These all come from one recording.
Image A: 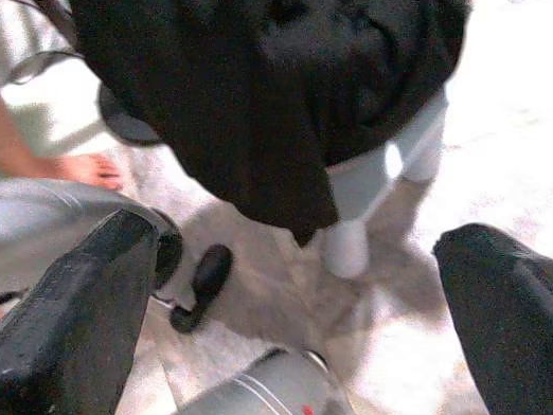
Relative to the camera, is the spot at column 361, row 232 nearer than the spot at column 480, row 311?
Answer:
no
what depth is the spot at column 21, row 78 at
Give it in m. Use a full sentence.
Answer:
Looking through the camera, the spot at column 21, row 78 is about 1.029 meters away.
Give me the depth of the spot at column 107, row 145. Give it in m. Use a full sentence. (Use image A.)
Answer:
The z-distance from the camera to the spot at column 107, row 145 is 0.926 meters.
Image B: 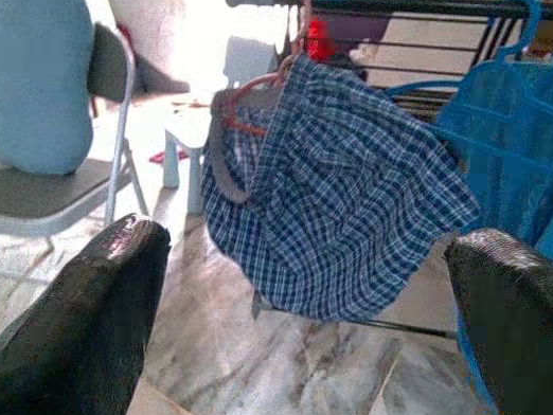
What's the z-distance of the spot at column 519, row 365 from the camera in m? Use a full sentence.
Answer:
The z-distance from the camera to the spot at column 519, row 365 is 0.076 meters.
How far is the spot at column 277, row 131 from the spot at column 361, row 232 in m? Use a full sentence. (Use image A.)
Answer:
In the real scene, the spot at column 277, row 131 and the spot at column 361, row 232 are separated by 0.341 meters, point to point.
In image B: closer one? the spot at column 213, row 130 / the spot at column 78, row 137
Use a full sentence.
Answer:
For the spot at column 213, row 130 versus the spot at column 78, row 137, closer to the camera is the spot at column 213, row 130.
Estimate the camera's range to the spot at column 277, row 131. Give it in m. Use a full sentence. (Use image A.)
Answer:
The spot at column 277, row 131 is at a depth of 0.325 meters.
